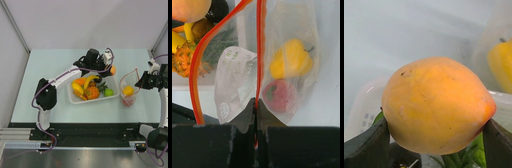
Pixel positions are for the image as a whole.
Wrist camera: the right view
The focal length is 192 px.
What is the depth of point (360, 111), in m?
0.23
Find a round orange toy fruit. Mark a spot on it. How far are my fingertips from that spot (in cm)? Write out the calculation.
Where the fingertips would meet: pixel (438, 122), depth ~ 14.9 cm
Round orange toy fruit: pixel (437, 105), depth ~ 11.6 cm
Forward = object depth - fingertip depth = 11.6 - 14.9 = -3.3 cm
Right of the fingertips ~ 0.0 cm
Down from the fingertips ~ -1.4 cm
Total distance = sqrt(forward**2 + right**2 + down**2) = sqrt((-3.3)**2 + 0.0**2 + (-1.4)**2) = 3.6 cm
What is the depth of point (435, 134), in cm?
12.0
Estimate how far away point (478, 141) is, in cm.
27.5
